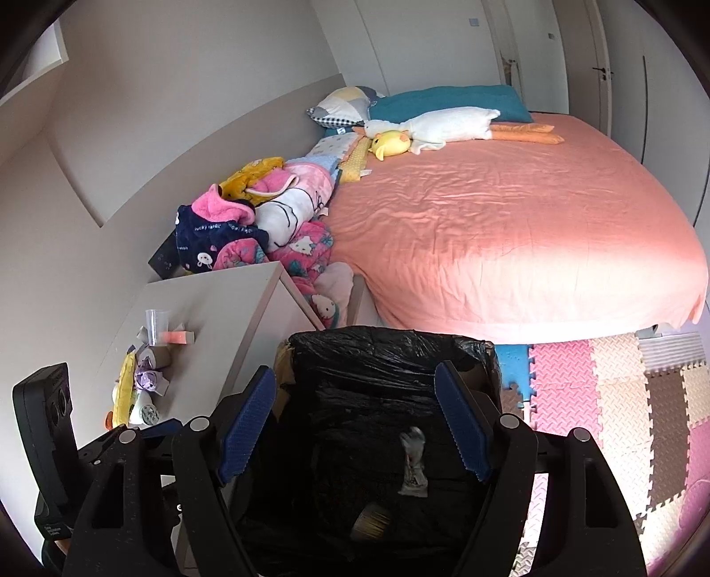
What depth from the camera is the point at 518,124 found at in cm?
109.5

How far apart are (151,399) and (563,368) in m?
1.207

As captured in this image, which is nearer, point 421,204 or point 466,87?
point 421,204

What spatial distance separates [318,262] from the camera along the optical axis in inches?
30.48

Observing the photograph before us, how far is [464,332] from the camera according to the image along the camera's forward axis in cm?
88.1

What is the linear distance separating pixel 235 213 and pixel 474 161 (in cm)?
99.0

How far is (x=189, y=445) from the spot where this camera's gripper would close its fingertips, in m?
0.085

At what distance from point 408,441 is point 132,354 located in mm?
499

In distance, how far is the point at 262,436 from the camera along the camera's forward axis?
352 mm

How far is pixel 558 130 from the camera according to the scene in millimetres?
1007

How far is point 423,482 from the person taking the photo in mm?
383

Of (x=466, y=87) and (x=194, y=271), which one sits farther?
(x=466, y=87)

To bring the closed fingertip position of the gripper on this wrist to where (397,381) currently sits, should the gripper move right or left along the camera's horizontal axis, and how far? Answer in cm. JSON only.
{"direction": "right", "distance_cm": 7.0}

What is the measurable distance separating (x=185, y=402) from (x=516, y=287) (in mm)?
822

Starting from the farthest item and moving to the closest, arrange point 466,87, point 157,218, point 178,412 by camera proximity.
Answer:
1. point 466,87
2. point 157,218
3. point 178,412

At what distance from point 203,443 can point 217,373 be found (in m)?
0.289

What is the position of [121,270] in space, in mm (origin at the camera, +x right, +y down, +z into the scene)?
(-620, -76, 522)

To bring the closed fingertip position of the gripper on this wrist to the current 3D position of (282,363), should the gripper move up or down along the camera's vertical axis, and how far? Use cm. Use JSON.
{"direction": "down", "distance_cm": 6.6}

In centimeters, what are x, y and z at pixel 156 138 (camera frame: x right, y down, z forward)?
(-61.9, -49.7, 56.7)

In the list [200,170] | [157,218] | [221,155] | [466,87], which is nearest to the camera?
[157,218]

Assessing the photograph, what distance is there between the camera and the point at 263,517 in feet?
0.967

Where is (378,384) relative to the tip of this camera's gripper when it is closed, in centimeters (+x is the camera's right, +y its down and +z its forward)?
(4.0, 11.3, 33.0)

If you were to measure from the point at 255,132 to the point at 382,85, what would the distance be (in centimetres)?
183.1

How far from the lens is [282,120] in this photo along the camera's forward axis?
3.948 feet

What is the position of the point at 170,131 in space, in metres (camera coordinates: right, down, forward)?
(-0.605, -0.546, 0.611)

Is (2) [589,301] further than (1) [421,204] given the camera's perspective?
No

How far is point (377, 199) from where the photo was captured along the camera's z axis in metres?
0.996
